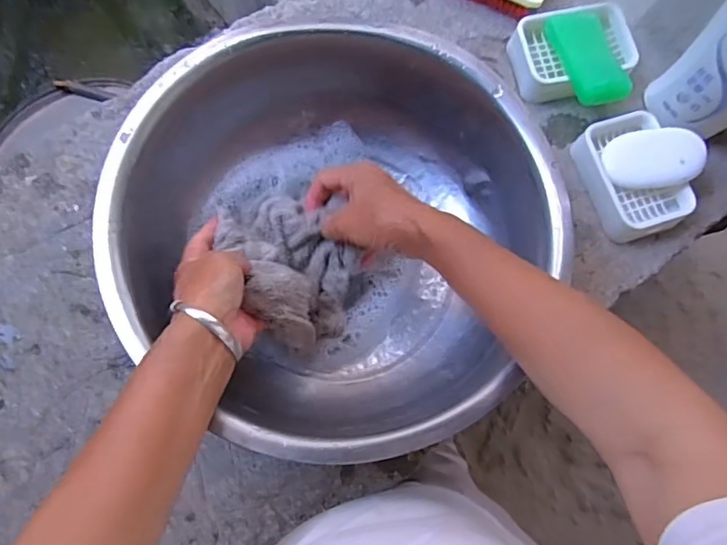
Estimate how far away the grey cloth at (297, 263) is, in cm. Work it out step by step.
Edge pixels: (288, 195), (289, 348)
Actual span ≈ 13.3 cm
Span in pixels = √((289 - 288)² + (348 - 195)²) = 153 px
Focal length ≈ 540 px
Depth = focal length · actual span / span in pixels = 540 · 13.3 / 153 = 46.9 cm
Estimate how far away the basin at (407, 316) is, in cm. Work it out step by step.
Edge pixels: (91, 244), (574, 244)
Actual span ≈ 41.8 cm
Span in pixels = 574 - 91 = 483 px
Depth = focal length · actual span / span in pixels = 540 · 41.8 / 483 = 46.7 cm
